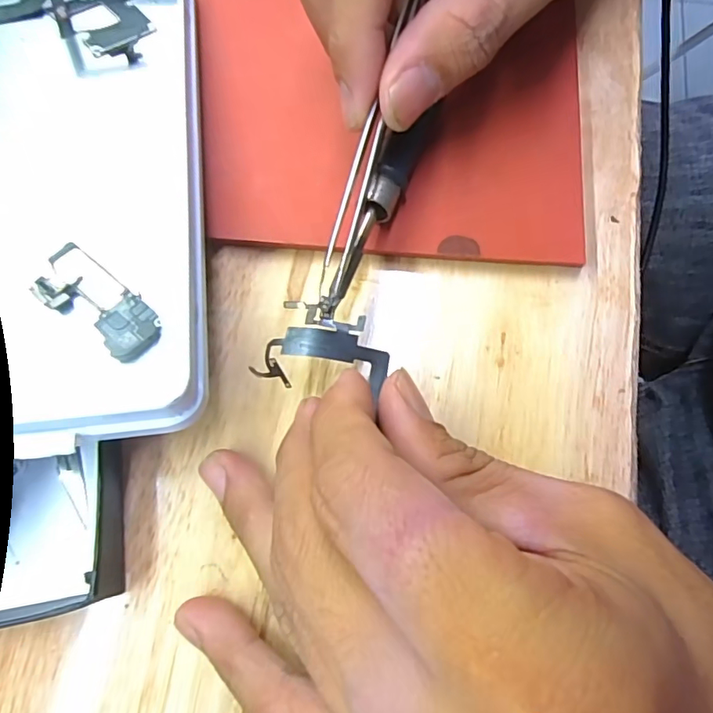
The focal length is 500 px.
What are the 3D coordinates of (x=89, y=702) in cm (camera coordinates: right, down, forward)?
(-7.0, 9.1, 13.1)

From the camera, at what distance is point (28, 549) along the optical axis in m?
0.142

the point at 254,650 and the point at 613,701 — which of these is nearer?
the point at 613,701

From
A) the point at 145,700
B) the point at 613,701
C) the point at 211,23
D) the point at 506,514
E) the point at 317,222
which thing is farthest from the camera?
the point at 211,23

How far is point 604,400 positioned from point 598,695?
107 mm

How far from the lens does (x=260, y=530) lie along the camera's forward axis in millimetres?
124

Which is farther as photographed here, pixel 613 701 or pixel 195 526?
pixel 195 526

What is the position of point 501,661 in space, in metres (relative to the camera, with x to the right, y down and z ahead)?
(0.019, 0.039, 0.064)

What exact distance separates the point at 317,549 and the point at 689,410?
347mm

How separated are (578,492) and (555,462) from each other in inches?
1.67

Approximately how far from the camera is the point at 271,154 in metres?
0.175

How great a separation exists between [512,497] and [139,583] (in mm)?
106

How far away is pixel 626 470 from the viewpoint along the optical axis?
0.479ft

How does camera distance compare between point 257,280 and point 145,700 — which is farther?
point 257,280

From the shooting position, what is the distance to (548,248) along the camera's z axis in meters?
0.161

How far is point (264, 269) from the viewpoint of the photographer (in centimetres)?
16.9

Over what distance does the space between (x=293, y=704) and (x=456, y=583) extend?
0.067 metres

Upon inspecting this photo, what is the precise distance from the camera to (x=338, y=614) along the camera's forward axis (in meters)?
0.087

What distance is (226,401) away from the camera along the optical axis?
156 millimetres

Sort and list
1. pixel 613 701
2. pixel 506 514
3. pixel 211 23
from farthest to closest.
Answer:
pixel 211 23
pixel 506 514
pixel 613 701

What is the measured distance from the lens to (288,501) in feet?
0.352

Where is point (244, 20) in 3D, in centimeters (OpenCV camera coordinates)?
(-4.4, -13.2, 19.5)

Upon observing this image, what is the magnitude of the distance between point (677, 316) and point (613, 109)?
22.9 centimetres
